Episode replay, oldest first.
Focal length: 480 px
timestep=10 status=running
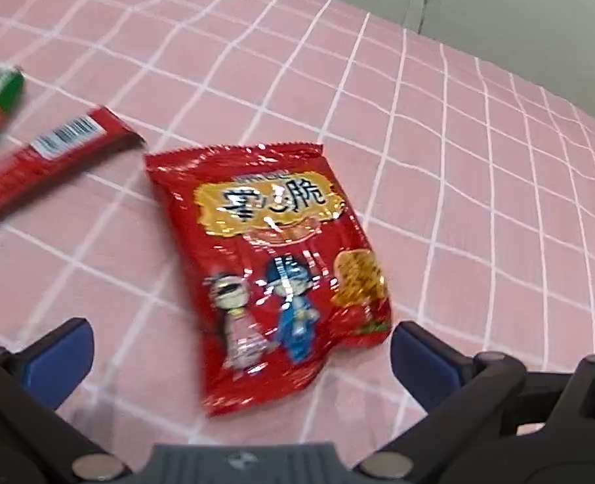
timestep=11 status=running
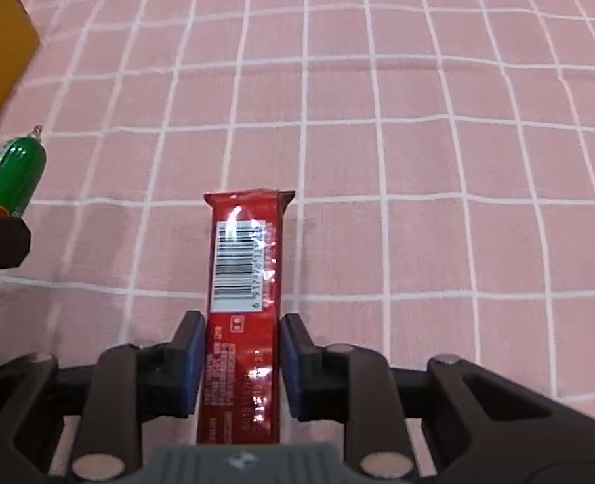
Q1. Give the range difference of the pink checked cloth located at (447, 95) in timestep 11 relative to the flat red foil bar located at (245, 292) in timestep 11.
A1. ~99 mm

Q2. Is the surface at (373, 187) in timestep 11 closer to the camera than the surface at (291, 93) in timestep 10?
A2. yes

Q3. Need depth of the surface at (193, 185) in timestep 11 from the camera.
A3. ~234 mm

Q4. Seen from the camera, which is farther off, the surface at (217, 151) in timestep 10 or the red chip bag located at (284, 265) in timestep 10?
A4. the surface at (217, 151) in timestep 10

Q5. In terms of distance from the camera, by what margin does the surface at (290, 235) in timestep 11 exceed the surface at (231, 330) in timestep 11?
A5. ~80 mm

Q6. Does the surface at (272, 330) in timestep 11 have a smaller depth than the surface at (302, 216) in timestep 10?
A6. yes

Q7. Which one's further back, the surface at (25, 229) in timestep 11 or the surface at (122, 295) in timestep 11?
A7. the surface at (122, 295) in timestep 11

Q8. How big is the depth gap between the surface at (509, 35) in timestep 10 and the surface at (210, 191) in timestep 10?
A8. ~282 mm

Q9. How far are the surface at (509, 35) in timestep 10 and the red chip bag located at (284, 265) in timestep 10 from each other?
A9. ~453 mm

